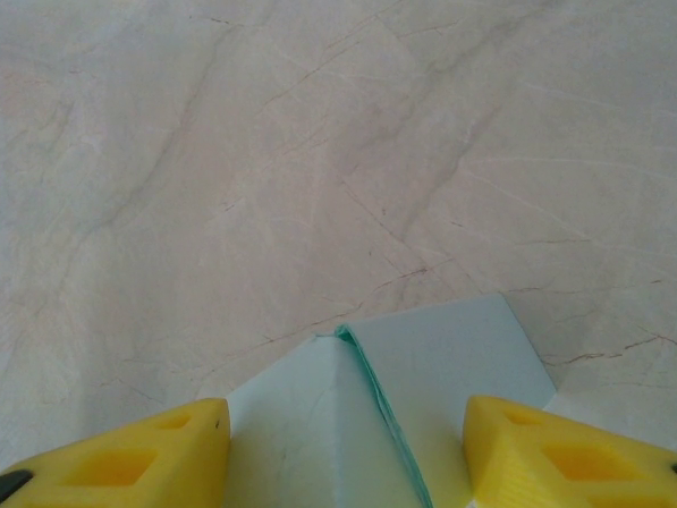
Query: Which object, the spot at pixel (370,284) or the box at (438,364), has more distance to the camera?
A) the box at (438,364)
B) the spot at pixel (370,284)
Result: B) the spot at pixel (370,284)
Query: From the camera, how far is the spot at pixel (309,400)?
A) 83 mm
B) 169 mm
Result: A) 83 mm
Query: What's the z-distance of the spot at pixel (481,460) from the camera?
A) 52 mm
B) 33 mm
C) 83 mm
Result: C) 83 mm
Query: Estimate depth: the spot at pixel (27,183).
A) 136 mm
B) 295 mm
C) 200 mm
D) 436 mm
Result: D) 436 mm
